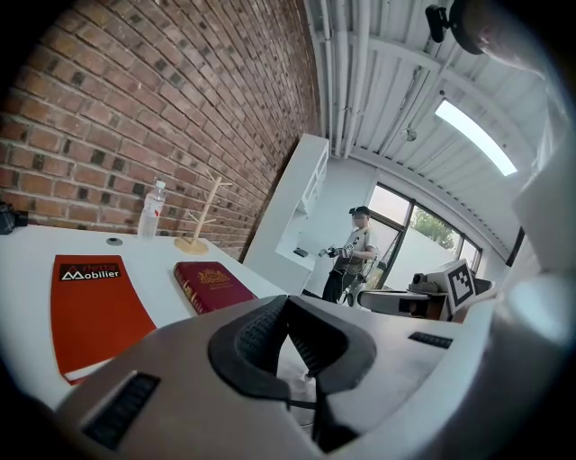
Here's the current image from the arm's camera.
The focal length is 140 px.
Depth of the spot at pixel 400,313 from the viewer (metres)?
about 0.141 m
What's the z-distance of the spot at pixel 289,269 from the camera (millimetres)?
about 1135 mm
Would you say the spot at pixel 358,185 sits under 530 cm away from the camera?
yes
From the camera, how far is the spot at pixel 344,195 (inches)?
about 89.1 in
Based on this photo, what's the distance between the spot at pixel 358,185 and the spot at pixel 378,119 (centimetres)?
about 112.5 cm
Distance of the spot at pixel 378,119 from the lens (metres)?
about 1.381 m
